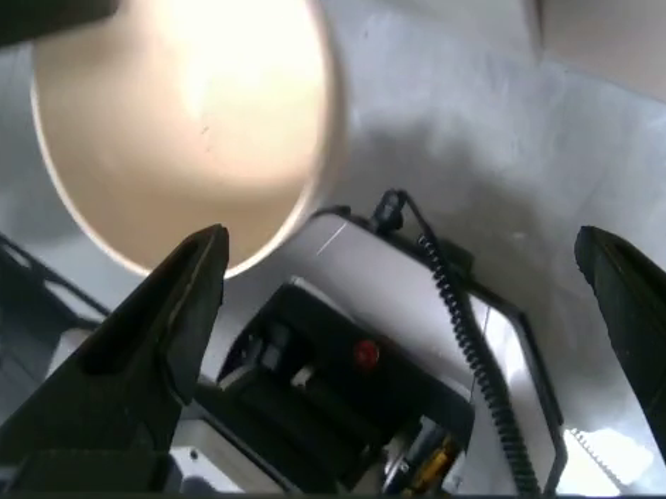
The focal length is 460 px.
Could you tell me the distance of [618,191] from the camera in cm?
58.6

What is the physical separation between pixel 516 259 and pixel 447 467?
0.307 m

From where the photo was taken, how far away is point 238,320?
2.079 feet

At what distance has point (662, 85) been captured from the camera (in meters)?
0.465

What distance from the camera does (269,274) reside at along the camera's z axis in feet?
1.908

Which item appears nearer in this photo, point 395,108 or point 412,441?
point 412,441

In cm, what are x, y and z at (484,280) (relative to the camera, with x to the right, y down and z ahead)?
(22.9, 4.7, 68.7)

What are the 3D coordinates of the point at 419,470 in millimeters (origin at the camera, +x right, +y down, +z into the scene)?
(118, 300, 626)

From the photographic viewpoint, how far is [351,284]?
0.531 m

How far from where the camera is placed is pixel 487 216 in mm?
677

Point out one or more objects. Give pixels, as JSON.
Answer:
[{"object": "large bowl", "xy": [190, 109]}]

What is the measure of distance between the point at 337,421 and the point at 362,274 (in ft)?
0.585

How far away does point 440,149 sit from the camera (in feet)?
2.294

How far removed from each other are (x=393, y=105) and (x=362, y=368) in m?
0.415

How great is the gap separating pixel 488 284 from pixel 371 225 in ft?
0.832

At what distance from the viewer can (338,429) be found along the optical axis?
540 mm

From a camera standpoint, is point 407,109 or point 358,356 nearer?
point 358,356
